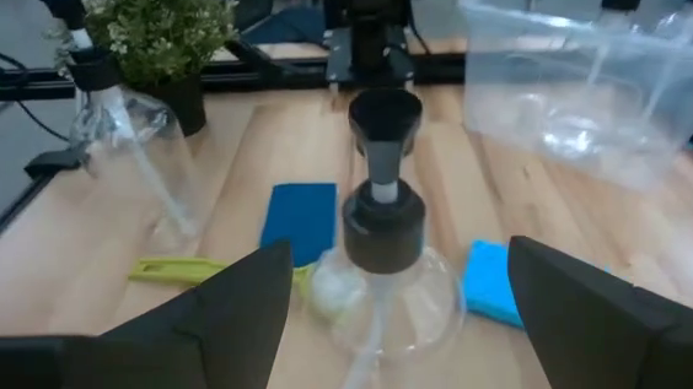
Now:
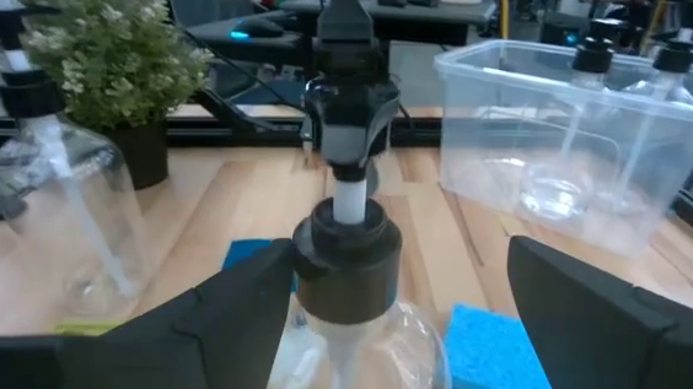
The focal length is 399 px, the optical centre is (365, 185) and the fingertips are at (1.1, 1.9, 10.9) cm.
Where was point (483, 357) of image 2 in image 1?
[497, 285]
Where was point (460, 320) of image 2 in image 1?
[478, 254]
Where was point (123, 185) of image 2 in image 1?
[179, 143]
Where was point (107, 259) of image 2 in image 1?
[170, 205]
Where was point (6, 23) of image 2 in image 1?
[70, 7]
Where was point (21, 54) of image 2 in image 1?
[84, 32]
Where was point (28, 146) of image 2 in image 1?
[100, 116]
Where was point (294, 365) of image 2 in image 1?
[345, 298]
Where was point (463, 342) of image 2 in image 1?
[481, 272]
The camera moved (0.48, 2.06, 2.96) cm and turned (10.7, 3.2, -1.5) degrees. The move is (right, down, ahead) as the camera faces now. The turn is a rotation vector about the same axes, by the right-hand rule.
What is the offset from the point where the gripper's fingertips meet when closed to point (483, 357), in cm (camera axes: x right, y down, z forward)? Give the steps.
Same point in image 1: (497, 285)
Lens distortion: small, but the shift is too small to rely on once the turn is undone
Depth ≈ 25.2 cm
Right of the camera = (x - centre x) × depth / focal length = (483 - 365) × 25.2 / 399 = 7.5 cm
Down from the camera = (y - centre y) × depth / focal length = (357 - 185) × 25.2 / 399 = 10.9 cm
From the fingertips = (right, down, depth) - fingertips = (7.5, 10.9, 25.2) - (1.1, 1.9, 10.9) = (6.4, 9.0, 14.3) cm
Between the fingers? no
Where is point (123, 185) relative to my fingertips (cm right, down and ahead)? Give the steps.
Same point in image 1: (179, 143)
Lens distortion: small
Corrected for the turn = (179, 143) rotated by (-10.7, -3.2, 1.5) degrees = (152, 212)
Parallax in x = 152 - 123 = 29 px
Pixels from centre = 152 - 365 = -213 px
Depth = (focal length × move right - pixels from centre × move ahead) / parallax = (399 × 0.48 - (-213) × 2.96) / 29 = (191.52 - (-630.48)) / 29 = 822 / 29 = 28.3 cm
Right of the camera ≈ -17.3 cm
Down from the camera ≈ 0.1 cm
From the fingertips = (right, down, depth) - fingertips = (-17.3, 0.1, 28.3) - (1.1, 1.9, 10.9) = (-18.4, -1.8, 17.4) cm
Between the fingers? no
